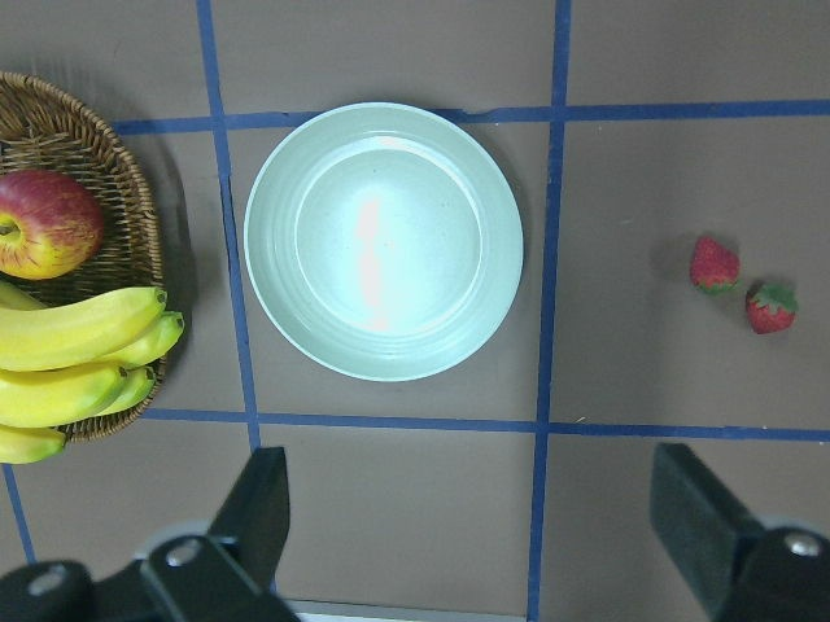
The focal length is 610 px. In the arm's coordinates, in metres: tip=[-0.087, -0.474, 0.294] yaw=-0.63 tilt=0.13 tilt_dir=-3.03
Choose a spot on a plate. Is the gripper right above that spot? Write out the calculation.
Plate: at (384, 226)
Spot straight below the gripper: (487, 248)
Gap right in the image ≈ -0.073 m
Gap up in the image ≈ 0.016 m
Image right, in the arm's axes = (cos(yaw), sin(yaw)) = (cos(-0.63), sin(-0.63)) = (0.808, -0.589)
Image up, in the arm's axes = (-sin(yaw), cos(yaw)) = (0.589, 0.808)
Move = gap right × image right + gap up × image up = -0.073 × (0.808, -0.589) + 0.016 × (0.589, 0.808) = (-0.050, 0.056) m
New position = tip + move = (-0.087, -0.474) + (-0.050, 0.056) = (-0.137, -0.418) m
Length of the move = √((-0.050)² + 0.056²) = 0.075 m
Lined up (within 0.02 m)? 0.075 ≥ 0.02, so no
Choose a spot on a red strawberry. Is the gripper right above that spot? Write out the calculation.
Red strawberry: at (770, 305)
Spot straight below the gripper: (487, 248)
Gap right in the image ≈ 0.189 m
Gap up in the image ≈ -0.035 m
Image right, in the arm's axes = (cos(yaw), sin(yaw)) = (cos(-0.63), sin(-0.63)) = (0.808, -0.589)
Image up, in the arm's axes = (-sin(yaw), cos(yaw)) = (0.589, 0.808)
Move = gap right × image right + gap up × image up = 0.189 × (0.808, -0.589) + (-0.035) × (0.589, 0.808) = (0.132, -0.140) m
New position = tip + move = (-0.087, -0.474) + (0.132, -0.140) = (0.045, -0.614) m
Length of the move = √(0.132² + (-0.140)²) = 0.192 m
Lined up (within 0.02 m)? 0.192 ≥ 0.02, so no
